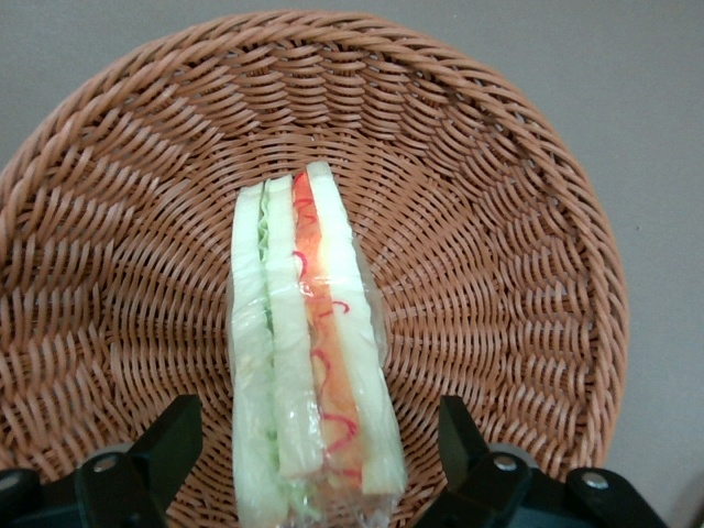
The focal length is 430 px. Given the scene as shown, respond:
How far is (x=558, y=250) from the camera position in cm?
20.8

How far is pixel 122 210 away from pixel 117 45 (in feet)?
0.31

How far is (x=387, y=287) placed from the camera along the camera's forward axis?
23.0 centimetres

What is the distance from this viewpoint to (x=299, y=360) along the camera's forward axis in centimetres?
13.8

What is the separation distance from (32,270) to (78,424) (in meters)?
0.08

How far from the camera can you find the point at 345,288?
0.15 m

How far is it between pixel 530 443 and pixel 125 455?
7.39 inches

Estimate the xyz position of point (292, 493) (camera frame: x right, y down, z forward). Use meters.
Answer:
(-0.019, 0.066, 0.125)

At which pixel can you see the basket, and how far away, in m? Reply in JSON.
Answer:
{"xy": [496, 221], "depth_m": 0.228}

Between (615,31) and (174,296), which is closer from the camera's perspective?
(174,296)

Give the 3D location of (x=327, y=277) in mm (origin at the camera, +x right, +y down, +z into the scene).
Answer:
(-10, 3, 152)

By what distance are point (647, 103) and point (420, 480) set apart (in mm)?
259

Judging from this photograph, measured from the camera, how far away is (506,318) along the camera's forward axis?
23.5 centimetres

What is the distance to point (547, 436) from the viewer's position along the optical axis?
21.2 cm

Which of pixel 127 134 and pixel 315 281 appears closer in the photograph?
pixel 315 281

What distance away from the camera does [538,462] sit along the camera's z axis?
0.693 feet

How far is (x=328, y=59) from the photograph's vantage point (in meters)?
0.20

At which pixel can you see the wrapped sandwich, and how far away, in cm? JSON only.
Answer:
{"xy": [308, 352], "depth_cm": 13.9}

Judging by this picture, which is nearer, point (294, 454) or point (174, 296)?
point (294, 454)
